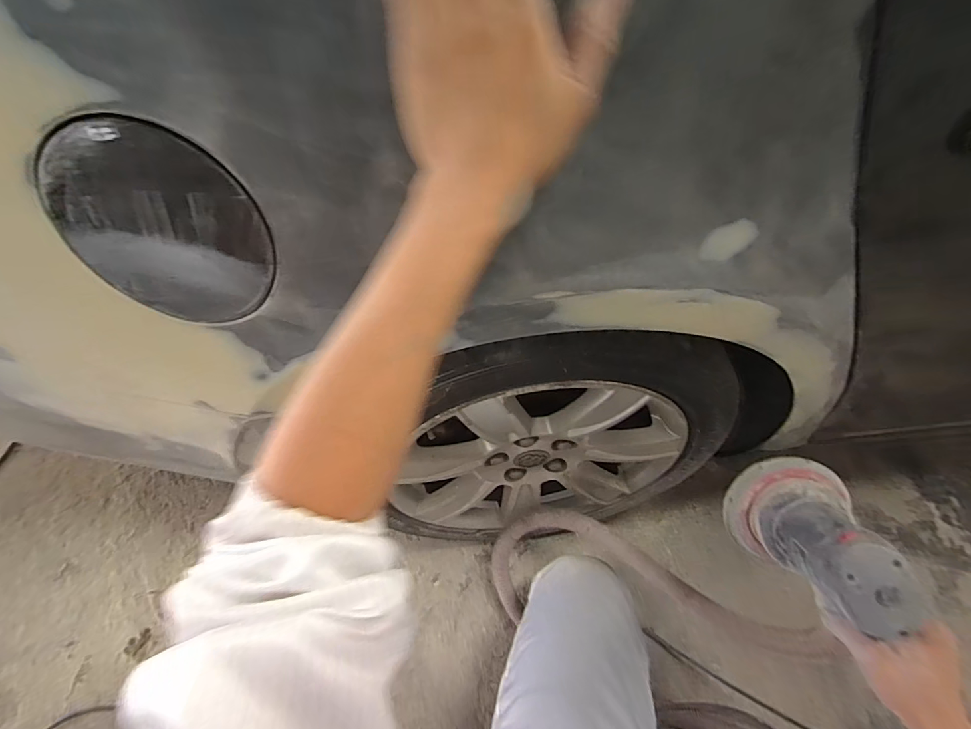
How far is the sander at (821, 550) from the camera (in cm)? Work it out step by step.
Edge pixels: (736, 476), (933, 620)
Real size ~ 27.8 cm
Size in pixels = sqrt((933 - 736)**2 + (620 - 476)**2) = 244 px
Focal length ~ 430 px
Distance = focal length * real size / size in pixels = 430 * 27.8 / 244 = 49.0 cm
